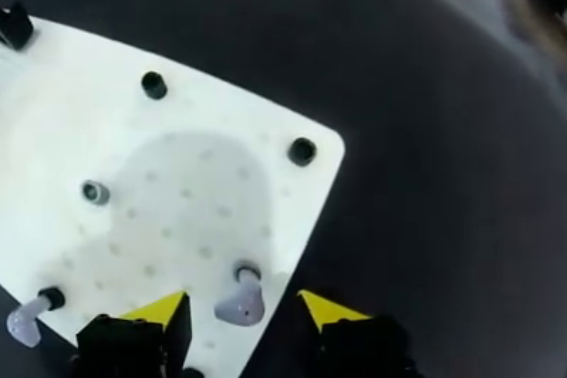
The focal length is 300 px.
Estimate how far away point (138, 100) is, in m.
0.14
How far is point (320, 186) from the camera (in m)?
0.14
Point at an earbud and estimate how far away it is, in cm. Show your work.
Position in the image: (238, 303)
Opposite edges: (231, 291), (263, 311)
Apparent span = √((263 − 231)² + (311 − 291)²) = 38 px
Actual span ≈ 1.3 cm
Depth = focal length × actual span ÷ apparent span = 300 × 1.3 ÷ 38 = 10.3 cm
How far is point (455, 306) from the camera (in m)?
0.14
